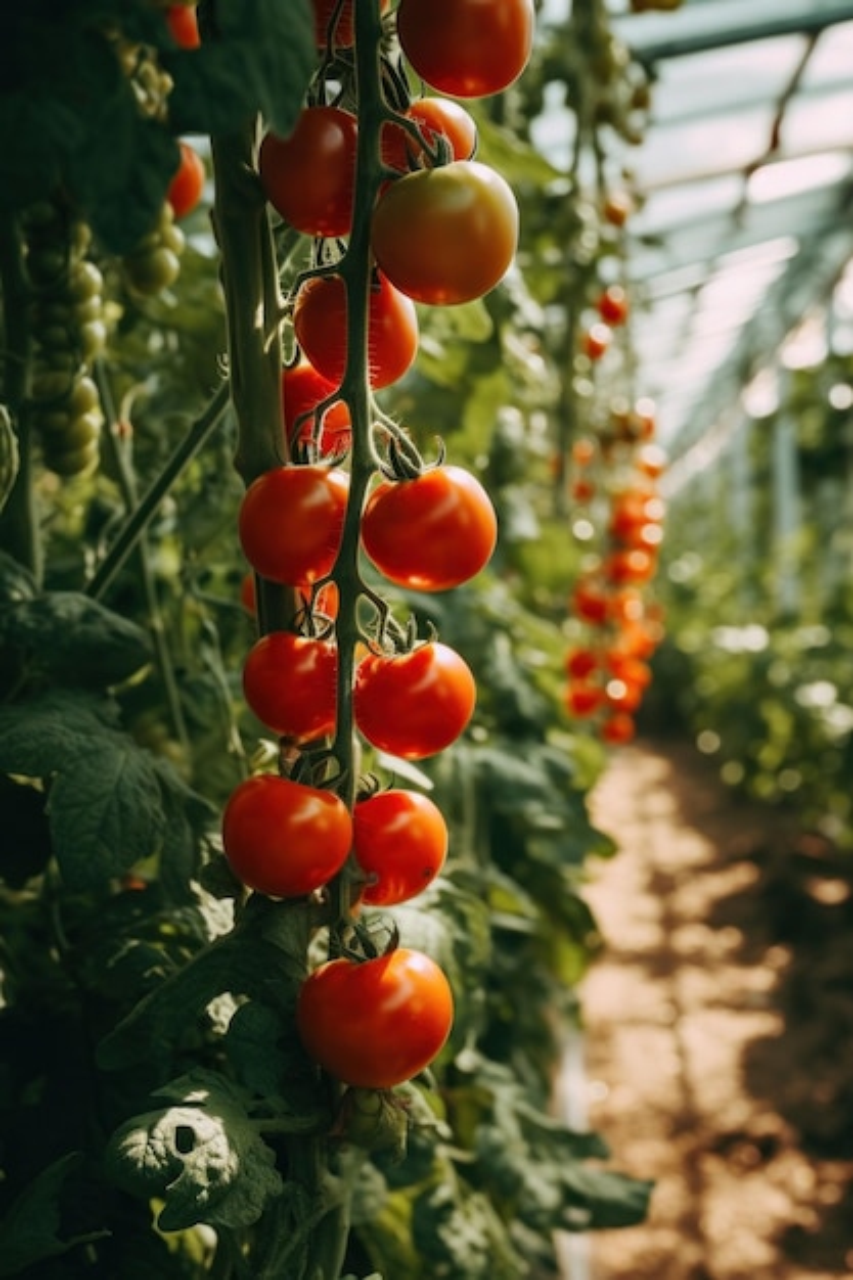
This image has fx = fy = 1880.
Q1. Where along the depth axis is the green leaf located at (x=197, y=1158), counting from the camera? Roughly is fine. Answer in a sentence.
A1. By my estimate, the green leaf located at (x=197, y=1158) is 54 cm from the camera.

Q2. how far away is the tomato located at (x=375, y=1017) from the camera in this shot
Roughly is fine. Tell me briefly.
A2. The tomato located at (x=375, y=1017) sits 57 cm from the camera.

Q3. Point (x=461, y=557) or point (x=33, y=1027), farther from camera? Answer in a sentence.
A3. Depth comparison of point (x=461, y=557) and point (x=33, y=1027): the farther is point (x=33, y=1027).

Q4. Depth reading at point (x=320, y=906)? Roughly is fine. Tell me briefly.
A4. The depth of point (x=320, y=906) is 61 cm.

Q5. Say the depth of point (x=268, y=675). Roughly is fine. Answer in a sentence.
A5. Seen from the camera, point (x=268, y=675) lies at a depth of 59 cm.

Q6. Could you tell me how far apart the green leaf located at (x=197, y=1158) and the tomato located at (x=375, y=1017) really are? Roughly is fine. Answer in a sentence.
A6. Taking depth into account, the green leaf located at (x=197, y=1158) and the tomato located at (x=375, y=1017) are 7 cm apart.

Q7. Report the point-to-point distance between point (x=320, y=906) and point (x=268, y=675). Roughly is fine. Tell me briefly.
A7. The distance of point (x=320, y=906) from point (x=268, y=675) is about 8 cm.

